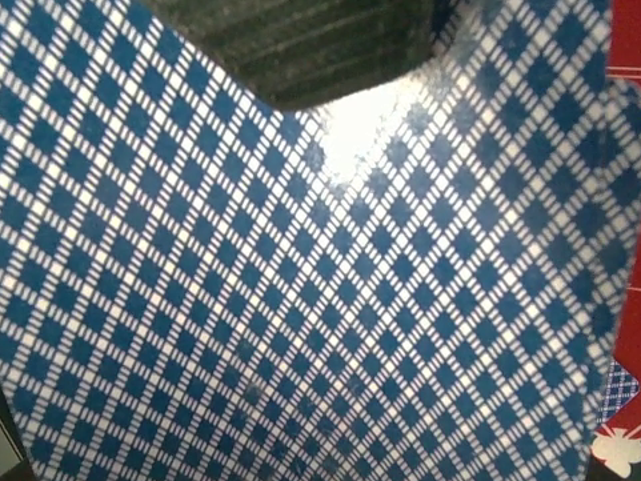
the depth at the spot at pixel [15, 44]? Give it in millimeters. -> ~48 mm.
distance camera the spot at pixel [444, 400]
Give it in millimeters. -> ~59 mm.
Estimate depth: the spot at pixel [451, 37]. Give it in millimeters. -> ~49 mm.
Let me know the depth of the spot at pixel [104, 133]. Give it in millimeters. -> ~52 mm.
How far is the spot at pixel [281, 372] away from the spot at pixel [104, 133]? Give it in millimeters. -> ~32 mm.
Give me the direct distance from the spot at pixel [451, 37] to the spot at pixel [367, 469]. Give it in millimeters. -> ~51 mm.
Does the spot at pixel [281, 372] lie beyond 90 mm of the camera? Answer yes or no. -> No.
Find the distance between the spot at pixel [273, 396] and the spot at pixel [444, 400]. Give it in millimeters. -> ~19 mm.
